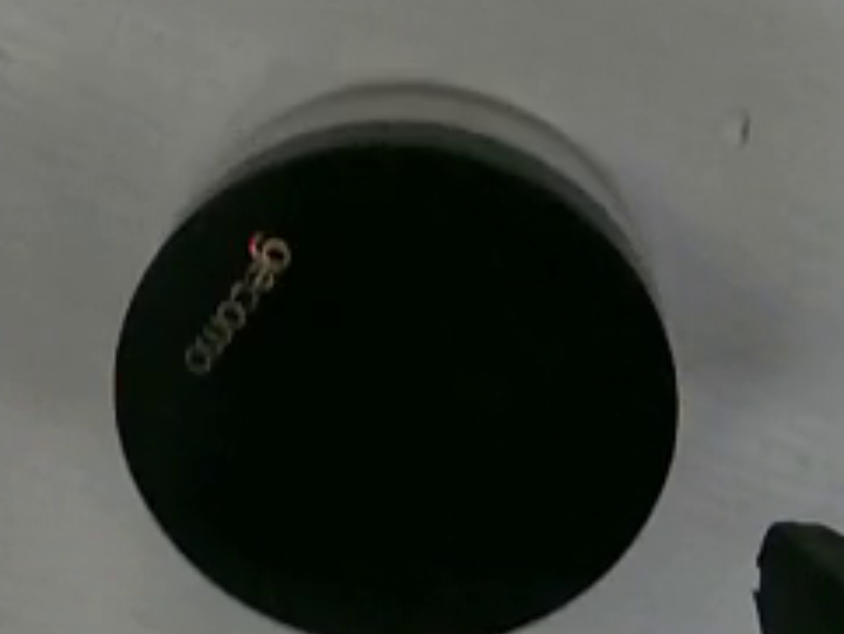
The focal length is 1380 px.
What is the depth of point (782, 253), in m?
0.167
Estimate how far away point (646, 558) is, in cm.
18.6
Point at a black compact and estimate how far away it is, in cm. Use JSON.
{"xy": [393, 390], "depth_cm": 15.0}
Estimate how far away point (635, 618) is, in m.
0.190
